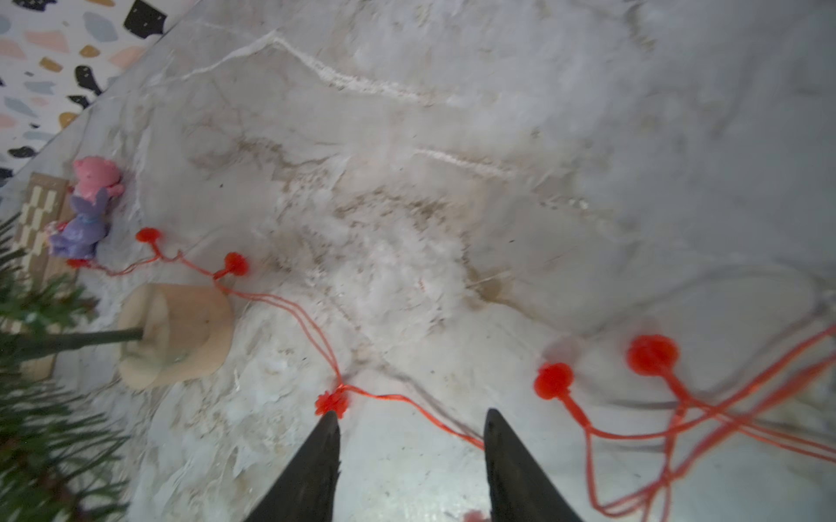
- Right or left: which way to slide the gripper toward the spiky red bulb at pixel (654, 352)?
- Right.
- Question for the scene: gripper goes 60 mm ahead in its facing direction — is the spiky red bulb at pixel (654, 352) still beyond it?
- No.
